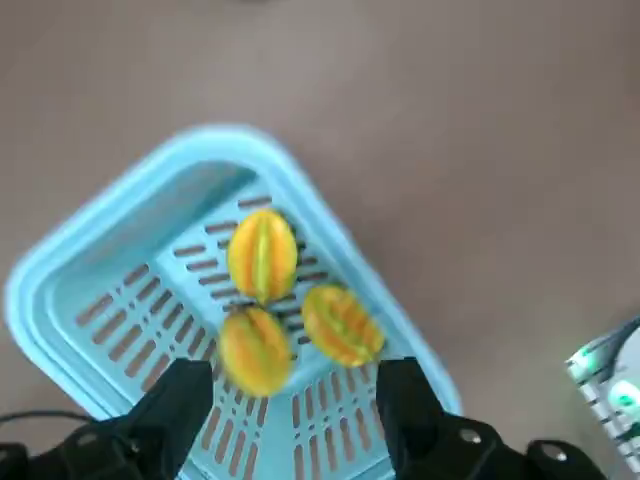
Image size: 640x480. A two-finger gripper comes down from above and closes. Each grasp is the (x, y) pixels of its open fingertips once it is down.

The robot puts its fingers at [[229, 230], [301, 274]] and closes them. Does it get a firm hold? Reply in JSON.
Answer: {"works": true}

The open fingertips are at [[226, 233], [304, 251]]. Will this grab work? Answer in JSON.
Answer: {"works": false, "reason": "blocked"}

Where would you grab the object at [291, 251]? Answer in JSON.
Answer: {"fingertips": [[222, 246], [301, 265]]}

